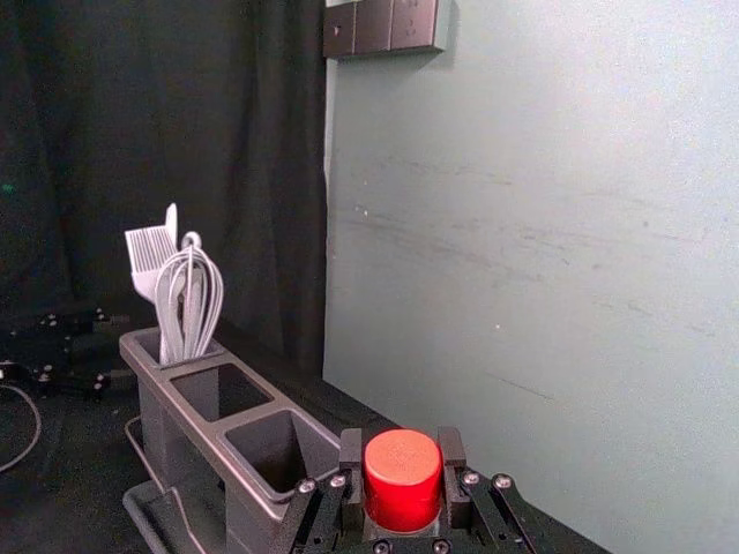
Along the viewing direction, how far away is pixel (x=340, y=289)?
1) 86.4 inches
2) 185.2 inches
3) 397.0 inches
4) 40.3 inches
4) 40.3 inches
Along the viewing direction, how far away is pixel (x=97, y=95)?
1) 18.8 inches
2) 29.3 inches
2) 29.3 inches
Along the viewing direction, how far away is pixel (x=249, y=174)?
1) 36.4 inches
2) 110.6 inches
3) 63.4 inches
1) 36.4 inches
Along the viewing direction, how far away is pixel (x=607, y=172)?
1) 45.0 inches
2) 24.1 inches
2) 24.1 inches
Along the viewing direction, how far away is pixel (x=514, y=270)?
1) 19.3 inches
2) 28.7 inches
2) 28.7 inches
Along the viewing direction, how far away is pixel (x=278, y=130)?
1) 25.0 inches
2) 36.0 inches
2) 36.0 inches
